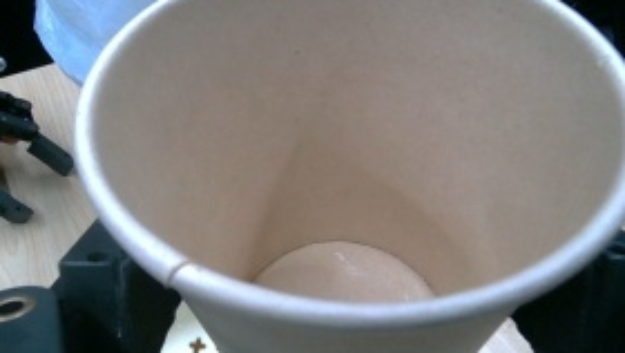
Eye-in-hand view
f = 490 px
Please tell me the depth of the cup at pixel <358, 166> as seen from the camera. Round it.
5 in.

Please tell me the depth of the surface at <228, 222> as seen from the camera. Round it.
5 in.

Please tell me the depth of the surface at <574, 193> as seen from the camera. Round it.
3 in.

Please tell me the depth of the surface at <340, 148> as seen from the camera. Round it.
5 in.

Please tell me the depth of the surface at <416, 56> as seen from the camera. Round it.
4 in.

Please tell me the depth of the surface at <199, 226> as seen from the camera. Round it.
4 in.

